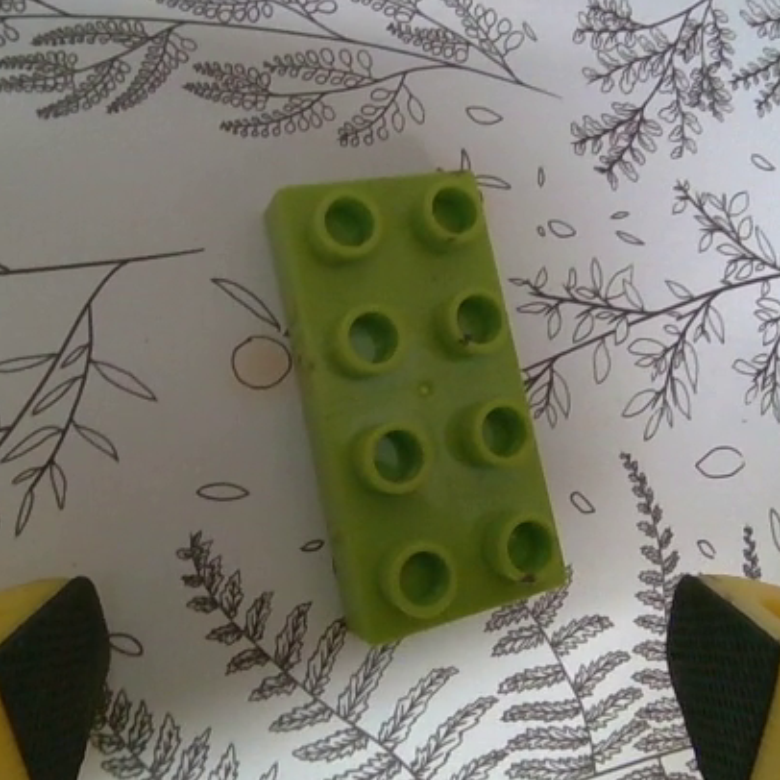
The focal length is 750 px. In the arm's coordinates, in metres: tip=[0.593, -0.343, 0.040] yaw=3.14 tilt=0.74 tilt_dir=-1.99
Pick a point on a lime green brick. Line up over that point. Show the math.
Lime green brick: at (414, 396)
Going straight down, the gripper lands at: (371, 608)
Offset right in the picture: about 0.006 m
Offset up in the picture: about 0.028 m
Picture right, in the arm's axes = (cos(yaw), sin(yaw)) = (cos(3.14), sin(3.14)) = (-1.000, 0.002)
Picture up, in the arm's axes = (-sin(yaw), cos(yaw)) = (-0.002, -1.000)
Move = offset right * picture right + offset up * picture up = 0.006 * (-1.000, 0.002) + 0.028 * (-0.002, -1.000) = (-0.006, -0.028) m
Target = tip + move = (0.593, -0.343) + (-0.006, -0.028) = (0.587, -0.371) m
Distance to move = sqrt((-0.006)^2 + (-0.028)^2) = 0.029 m
Lined up to begin with (within 0.02 m)? 0.029 >= 0.02, so no
